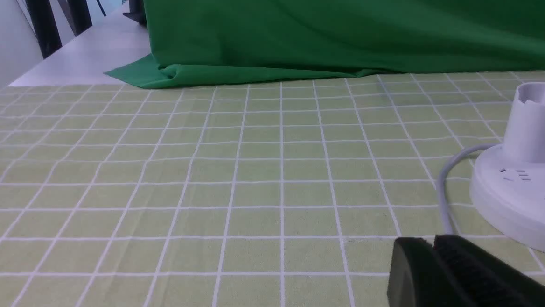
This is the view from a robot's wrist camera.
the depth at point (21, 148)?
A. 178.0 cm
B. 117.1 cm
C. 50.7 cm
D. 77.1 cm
C
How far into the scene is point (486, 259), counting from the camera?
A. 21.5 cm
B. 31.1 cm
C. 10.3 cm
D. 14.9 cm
C
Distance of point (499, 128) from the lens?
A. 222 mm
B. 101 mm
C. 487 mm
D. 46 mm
C
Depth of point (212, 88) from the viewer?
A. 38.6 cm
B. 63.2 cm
B
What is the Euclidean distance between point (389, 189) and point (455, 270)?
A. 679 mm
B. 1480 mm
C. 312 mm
C
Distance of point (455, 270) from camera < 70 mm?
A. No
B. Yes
A
